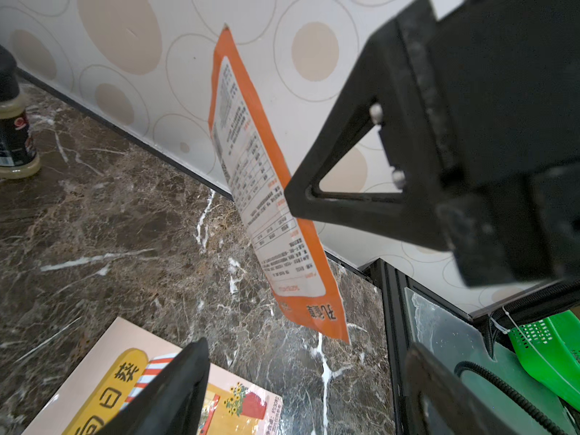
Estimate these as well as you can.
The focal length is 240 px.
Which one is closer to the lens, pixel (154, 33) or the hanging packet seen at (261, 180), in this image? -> The nearer one is the hanging packet seen at (261, 180).
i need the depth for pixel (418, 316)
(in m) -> 0.43 metres.
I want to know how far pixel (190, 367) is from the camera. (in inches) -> 3 inches.
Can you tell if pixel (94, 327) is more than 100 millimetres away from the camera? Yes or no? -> yes
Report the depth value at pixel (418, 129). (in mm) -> About 64 millimetres from the camera.
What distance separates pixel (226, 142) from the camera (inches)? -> Estimated at 6 inches.
